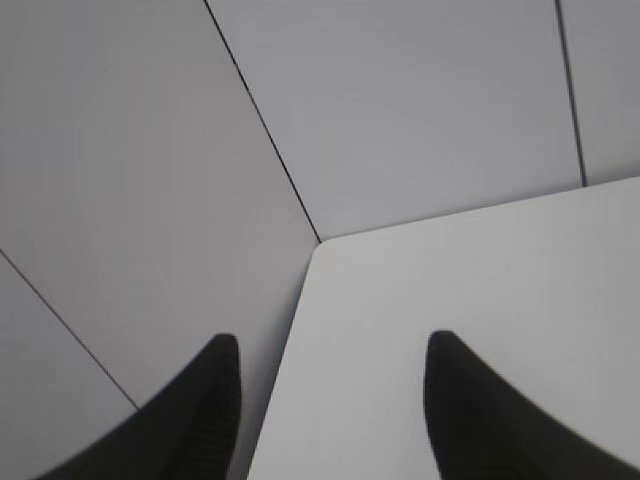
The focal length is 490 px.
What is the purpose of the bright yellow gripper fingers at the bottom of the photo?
The fingers are black, not yellow; presumably for grasping.
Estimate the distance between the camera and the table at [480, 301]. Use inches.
Roughly 22.8 inches.
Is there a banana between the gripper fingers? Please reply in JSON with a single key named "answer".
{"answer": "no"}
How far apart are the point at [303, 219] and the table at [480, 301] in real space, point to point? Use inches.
They're about 12.2 inches apart.
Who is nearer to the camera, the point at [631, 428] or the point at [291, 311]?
The closer one is the point at [631, 428].
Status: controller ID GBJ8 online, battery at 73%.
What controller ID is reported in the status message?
GBJ8
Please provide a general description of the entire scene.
The photo shows a plain, pale surface with nothing resting on the visible part of it, set against grey panels divided by thin dark lines. Two dark, blurry gripper fingers extend into view from the bottom edge.
